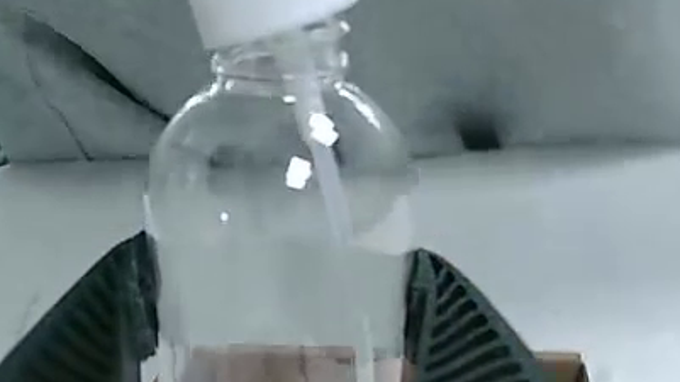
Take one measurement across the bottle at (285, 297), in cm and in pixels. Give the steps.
Actual size ~ 4.0 cm
Endpoints: (160, 297), (402, 297)
Size in pixels = 402 - 160 = 242 px
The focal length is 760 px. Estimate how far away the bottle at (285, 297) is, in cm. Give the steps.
Depth = focal length * actual size / size in pixels = 760 * 4.0 / 242 = 12.6 cm
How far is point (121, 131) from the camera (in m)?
0.528
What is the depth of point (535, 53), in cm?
38.9
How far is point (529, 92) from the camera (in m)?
0.420
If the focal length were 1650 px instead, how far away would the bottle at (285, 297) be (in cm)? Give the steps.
Depth = focal length * actual size / size in pixels = 1650 * 4.0 / 242 = 27.3 cm
